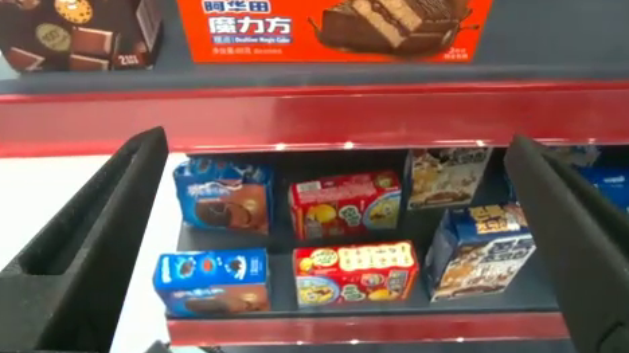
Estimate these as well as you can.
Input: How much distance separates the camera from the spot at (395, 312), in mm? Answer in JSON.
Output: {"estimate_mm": 535}
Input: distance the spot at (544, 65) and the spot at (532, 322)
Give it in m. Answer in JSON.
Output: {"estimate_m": 0.416}
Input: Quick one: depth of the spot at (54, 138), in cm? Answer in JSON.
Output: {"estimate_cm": 23.9}
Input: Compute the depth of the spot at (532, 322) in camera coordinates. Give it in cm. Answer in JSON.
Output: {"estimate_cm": 55.0}
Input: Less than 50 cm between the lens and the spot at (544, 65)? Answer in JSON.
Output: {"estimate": true}
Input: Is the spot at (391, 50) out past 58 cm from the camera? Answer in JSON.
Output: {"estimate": false}
